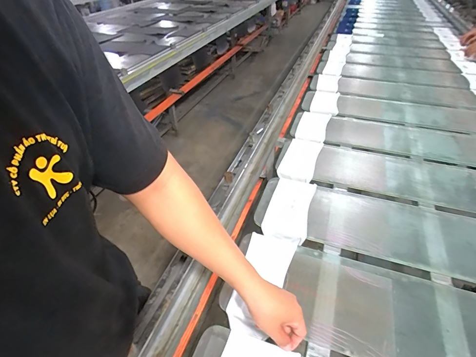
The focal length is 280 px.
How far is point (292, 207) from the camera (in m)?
0.752
